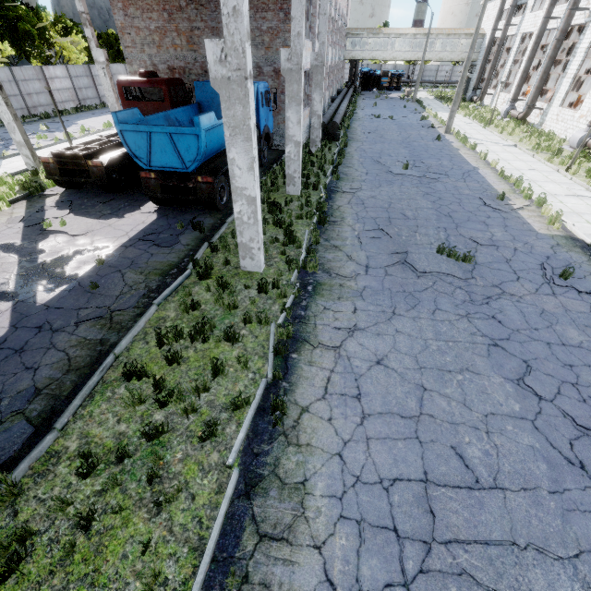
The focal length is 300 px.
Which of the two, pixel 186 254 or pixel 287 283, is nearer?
pixel 287 283

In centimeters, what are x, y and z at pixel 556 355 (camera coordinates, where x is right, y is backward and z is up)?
(531, -601, -121)

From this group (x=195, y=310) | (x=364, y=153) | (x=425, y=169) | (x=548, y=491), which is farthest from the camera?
(x=364, y=153)

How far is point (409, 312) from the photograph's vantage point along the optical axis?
274 inches

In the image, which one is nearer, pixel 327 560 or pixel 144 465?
pixel 327 560

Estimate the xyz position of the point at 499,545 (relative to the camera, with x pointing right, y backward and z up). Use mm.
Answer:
(2510, -3643, -3079)

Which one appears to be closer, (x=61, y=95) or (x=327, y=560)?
(x=327, y=560)

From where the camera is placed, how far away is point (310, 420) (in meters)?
4.86

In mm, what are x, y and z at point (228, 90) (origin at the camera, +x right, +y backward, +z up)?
(-1280, -5648, 3910)

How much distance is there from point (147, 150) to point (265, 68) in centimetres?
1120

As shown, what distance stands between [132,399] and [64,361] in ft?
6.67

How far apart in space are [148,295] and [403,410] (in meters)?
6.25

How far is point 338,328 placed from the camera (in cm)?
648

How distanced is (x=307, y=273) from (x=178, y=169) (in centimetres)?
565

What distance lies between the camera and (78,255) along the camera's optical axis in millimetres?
8742

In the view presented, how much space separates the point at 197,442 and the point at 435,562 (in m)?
3.46

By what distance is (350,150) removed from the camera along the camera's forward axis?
747 inches

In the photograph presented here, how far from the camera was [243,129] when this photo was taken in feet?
19.8

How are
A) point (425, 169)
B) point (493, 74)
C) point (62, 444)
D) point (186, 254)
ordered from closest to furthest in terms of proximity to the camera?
point (62, 444)
point (186, 254)
point (425, 169)
point (493, 74)

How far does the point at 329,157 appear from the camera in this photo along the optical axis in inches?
696

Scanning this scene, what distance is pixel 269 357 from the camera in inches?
224

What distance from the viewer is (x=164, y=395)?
518 cm

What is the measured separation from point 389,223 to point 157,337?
27.8 ft
